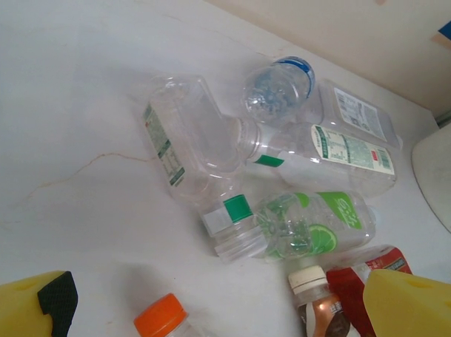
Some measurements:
Depth aside, aligning with the orange-capped bottle at (x=162, y=324) needs a move of 1.3 inches left and 3.2 inches down.
The gap between the jaw tips and the green-capped lime-label bottle at (x=303, y=225) is about 6.3 inches.
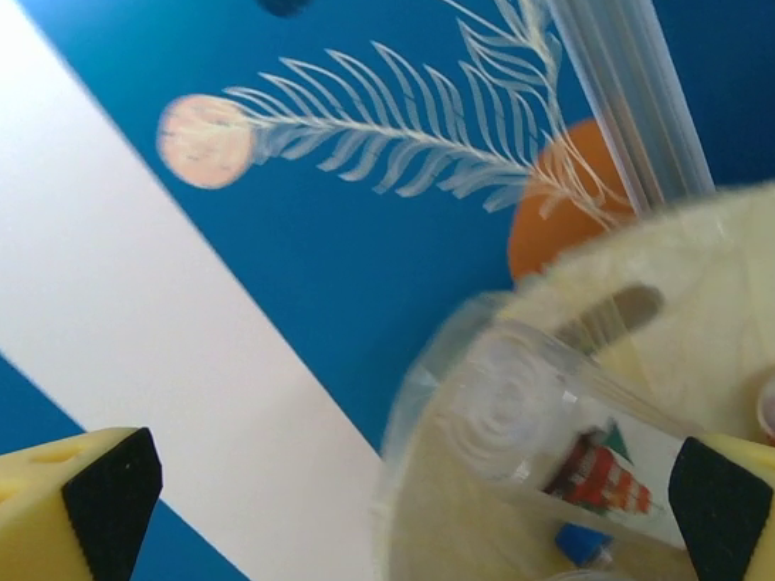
Depth aside, aligning with the red label at (x=612, y=482) needs a move of 2.9 inches right and 3.6 inches down.
The gap between the jaw tips and the aluminium post at (x=623, y=63) is about 12.7 inches.
